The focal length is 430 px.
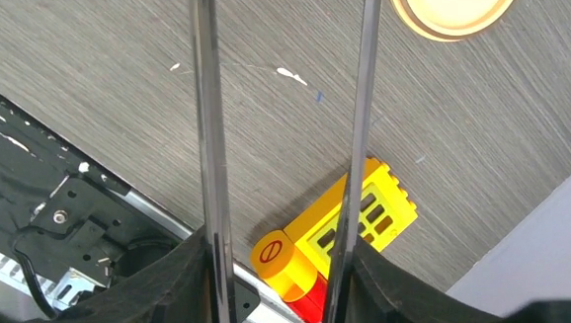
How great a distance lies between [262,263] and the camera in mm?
355

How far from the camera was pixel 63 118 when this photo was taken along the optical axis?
0.318 m

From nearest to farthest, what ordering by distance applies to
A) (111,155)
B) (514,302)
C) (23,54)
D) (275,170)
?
(23,54), (111,155), (275,170), (514,302)

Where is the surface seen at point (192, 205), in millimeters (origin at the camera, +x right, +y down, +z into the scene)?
(-79, 38, 361)

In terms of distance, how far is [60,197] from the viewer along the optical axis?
330mm

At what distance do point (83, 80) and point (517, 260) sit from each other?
0.437 metres

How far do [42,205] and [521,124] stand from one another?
42.4 centimetres

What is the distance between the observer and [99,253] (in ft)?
1.147

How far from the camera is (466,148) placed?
0.398 meters

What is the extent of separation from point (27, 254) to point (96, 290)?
2.46 inches

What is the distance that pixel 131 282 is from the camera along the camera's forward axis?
91mm

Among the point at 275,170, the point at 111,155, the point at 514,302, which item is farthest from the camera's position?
the point at 514,302

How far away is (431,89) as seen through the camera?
371mm

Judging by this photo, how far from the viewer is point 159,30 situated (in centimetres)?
31.3

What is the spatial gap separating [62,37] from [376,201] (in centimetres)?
26.6

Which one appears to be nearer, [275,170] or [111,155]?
[111,155]

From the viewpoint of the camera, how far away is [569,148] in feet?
1.383

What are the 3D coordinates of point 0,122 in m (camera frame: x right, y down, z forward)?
(-0.207, -0.028, 0.310)

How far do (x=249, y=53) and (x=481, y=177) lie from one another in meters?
0.251

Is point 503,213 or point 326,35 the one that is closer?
point 326,35

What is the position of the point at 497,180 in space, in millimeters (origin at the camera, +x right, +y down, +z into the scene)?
(208, 19, 416)

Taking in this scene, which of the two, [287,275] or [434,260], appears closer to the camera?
[287,275]

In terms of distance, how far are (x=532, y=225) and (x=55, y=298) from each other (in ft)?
1.535
